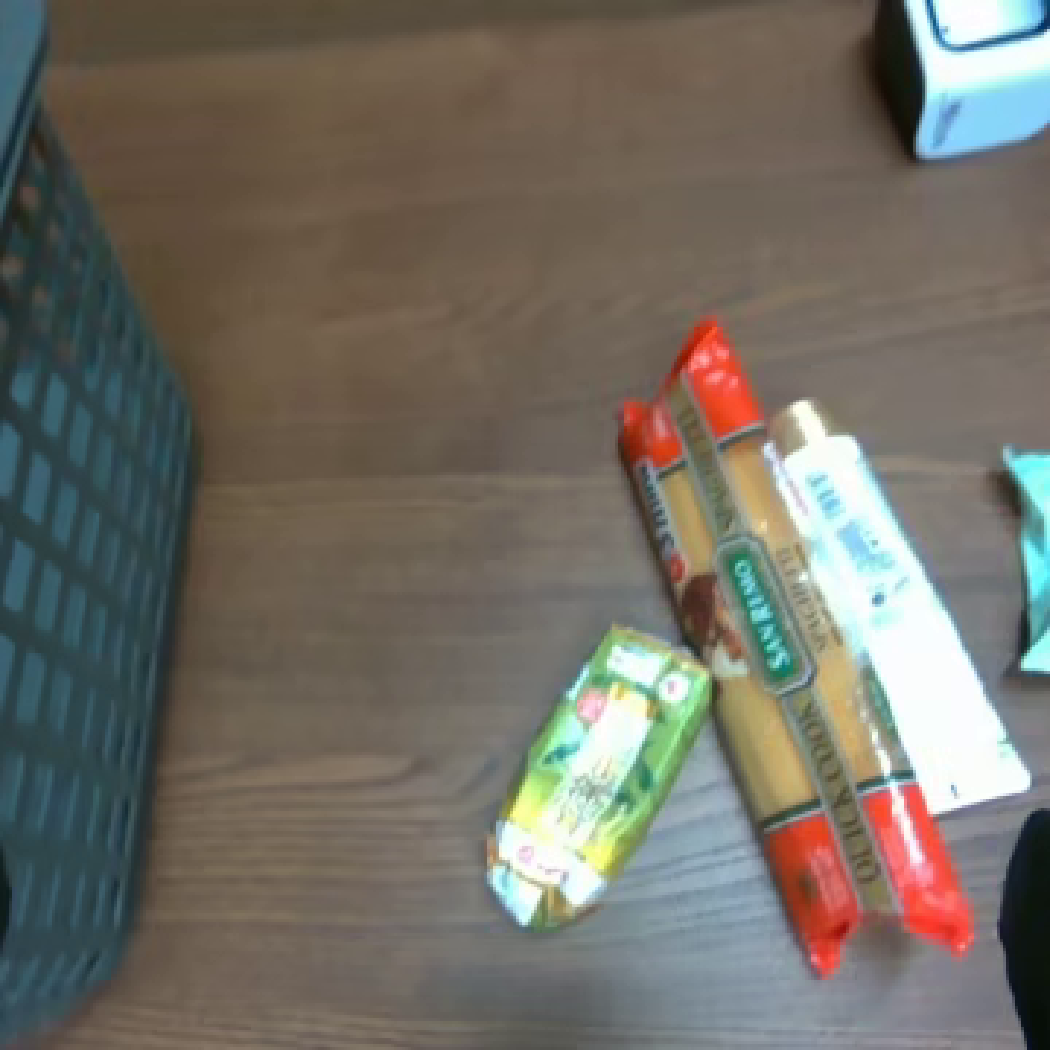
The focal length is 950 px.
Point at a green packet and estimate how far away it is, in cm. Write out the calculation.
Pixel: (611, 748)
Edges: (516, 918), (669, 646)
Size in the image = sqrt((669 - 516)^2 + (918 - 646)^2) = 312 px
Real size ≈ 14.5 cm
Distance from the camera = focal length * real size / size in the image = 950 * 14.5 / 312 = 44.2 cm
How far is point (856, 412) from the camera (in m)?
0.54
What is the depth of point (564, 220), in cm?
62.1
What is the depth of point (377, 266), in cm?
62.3
